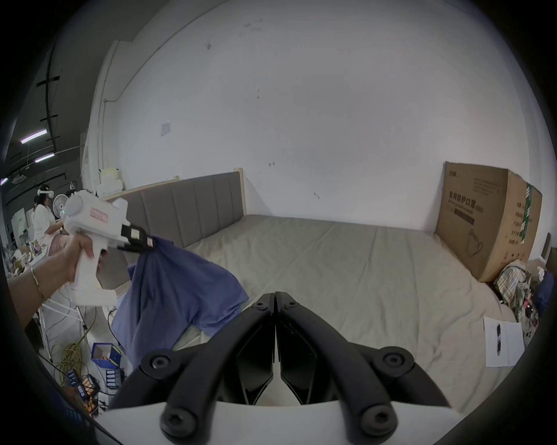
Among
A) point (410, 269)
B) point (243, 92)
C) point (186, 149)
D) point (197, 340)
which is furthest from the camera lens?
point (186, 149)

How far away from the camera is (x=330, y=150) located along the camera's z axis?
0.965 m

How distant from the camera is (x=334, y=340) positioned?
0.055 meters

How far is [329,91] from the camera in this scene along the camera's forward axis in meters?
0.817

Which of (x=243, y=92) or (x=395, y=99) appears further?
(x=243, y=92)

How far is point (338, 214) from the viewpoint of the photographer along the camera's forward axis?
108.4 centimetres

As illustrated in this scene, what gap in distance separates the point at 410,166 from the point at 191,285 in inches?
49.08

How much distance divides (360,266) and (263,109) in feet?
3.896

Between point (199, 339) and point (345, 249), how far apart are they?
2.203 feet

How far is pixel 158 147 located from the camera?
163.7 cm

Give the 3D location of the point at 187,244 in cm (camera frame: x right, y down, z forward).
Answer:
(-50.2, 12.1, 81.6)

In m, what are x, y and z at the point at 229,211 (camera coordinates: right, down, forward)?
(-0.348, -0.082, 1.134)

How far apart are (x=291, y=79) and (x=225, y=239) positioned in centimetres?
116.6

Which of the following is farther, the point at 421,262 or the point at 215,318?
the point at 421,262

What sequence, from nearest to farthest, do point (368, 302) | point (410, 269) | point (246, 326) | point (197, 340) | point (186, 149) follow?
1. point (246, 326)
2. point (197, 340)
3. point (368, 302)
4. point (410, 269)
5. point (186, 149)

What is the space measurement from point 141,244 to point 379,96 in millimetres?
1323

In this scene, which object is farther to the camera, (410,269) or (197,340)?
(410,269)

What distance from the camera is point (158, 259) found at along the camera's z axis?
329 mm

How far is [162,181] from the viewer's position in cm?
180.3

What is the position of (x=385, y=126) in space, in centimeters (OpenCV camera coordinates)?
(66.5, -59.8, 76.4)

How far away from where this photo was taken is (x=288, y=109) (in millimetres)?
966

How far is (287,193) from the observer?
118.6cm

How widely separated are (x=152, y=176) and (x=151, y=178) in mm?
45
